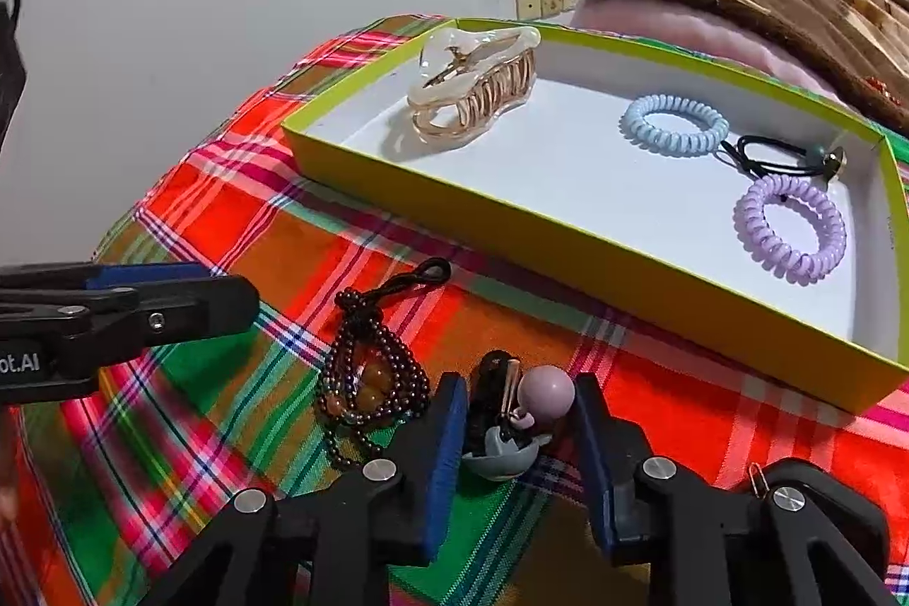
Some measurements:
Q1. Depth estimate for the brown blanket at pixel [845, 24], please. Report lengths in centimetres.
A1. About 38.0 centimetres.

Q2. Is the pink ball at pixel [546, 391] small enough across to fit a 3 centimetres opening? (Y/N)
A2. Y.

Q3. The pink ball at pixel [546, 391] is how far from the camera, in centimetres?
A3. About 10.5 centimetres.

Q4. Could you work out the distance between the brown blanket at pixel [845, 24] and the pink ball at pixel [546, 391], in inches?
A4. About 25.0 inches.

